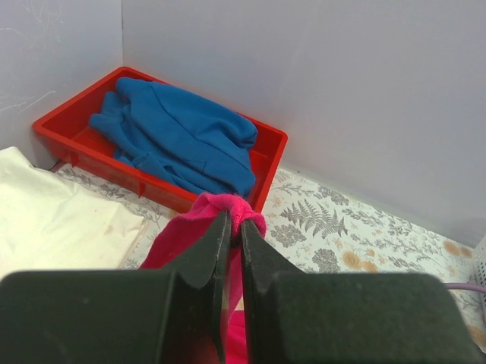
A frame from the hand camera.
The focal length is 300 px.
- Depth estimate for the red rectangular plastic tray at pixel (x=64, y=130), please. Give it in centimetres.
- 57.7 cm from the camera.
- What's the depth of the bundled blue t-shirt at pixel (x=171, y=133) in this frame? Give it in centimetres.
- The depth is 58.9 cm.
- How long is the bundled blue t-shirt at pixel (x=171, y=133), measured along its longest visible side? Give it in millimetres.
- It comes to about 348 mm.
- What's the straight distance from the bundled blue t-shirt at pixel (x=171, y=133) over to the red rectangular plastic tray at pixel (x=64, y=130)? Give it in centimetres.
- That's roughly 20.7 cm.
